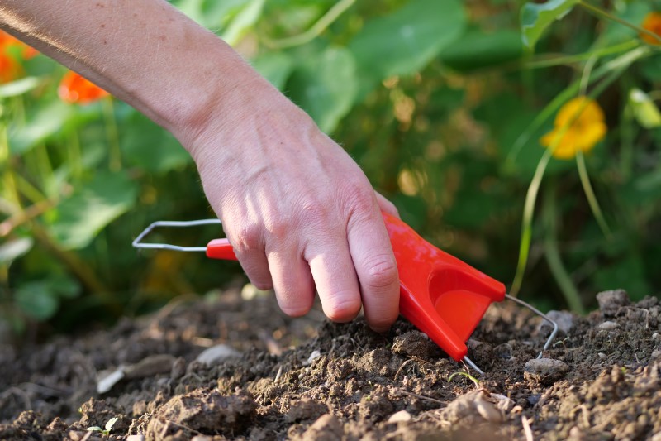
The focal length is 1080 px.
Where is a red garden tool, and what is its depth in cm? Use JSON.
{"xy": [420, 286], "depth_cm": 55.8}
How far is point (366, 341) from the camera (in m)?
0.574
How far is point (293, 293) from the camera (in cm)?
54.2
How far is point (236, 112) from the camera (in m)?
0.540
